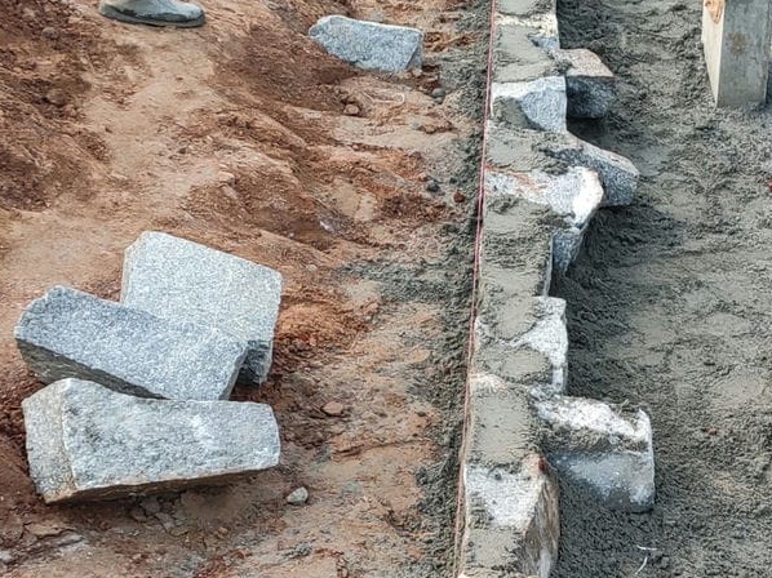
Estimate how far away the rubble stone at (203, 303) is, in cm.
346.3
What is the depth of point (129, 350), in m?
3.07
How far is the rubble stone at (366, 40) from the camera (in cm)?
510.5
